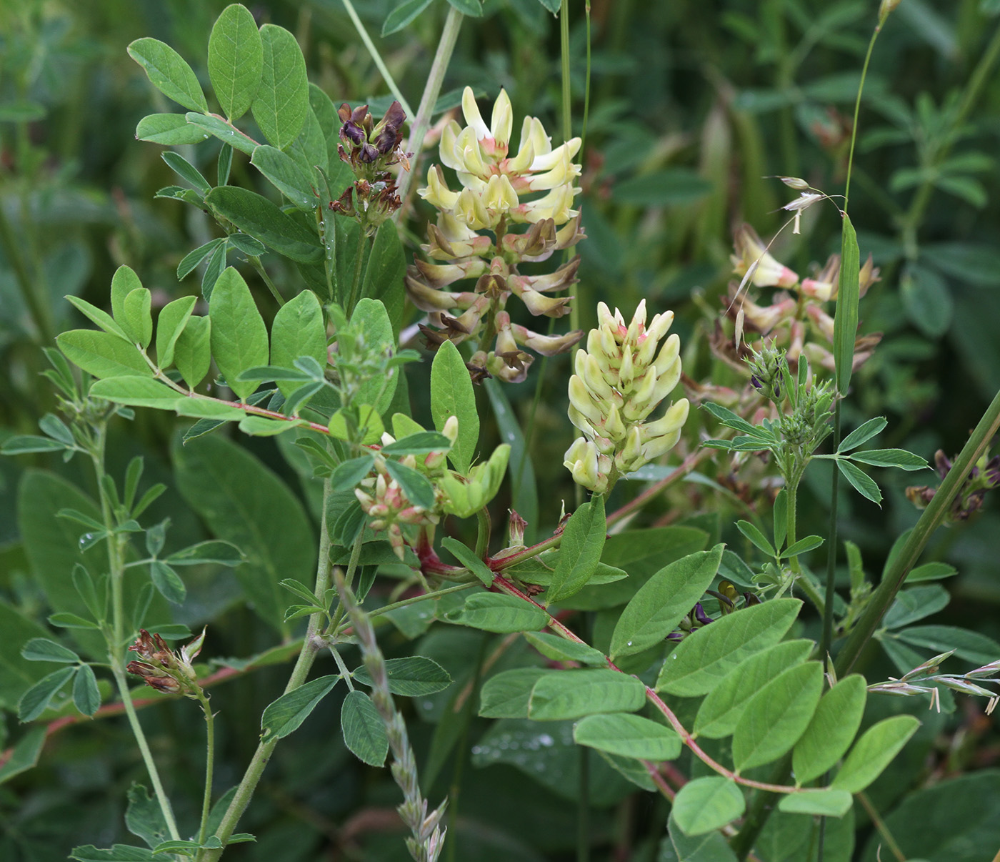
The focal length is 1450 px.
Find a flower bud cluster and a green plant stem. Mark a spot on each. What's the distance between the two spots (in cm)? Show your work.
Flower bud cluster: pixel (506, 247), depth ≈ 27.1 cm
Green plant stem: pixel (121, 636), depth ≈ 28.5 cm
Offset in the image plane ≈ 10.6 cm
Depth offset = 28.5 - 27.1 = 1.4 cm
Distance = sqrt(offset in the image plane^2 + depth offset^2) = sqrt(10.6^2 + 1.4^2) = 10.7 cm
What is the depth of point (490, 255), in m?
0.274
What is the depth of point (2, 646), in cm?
33.7
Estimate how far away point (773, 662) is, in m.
0.238
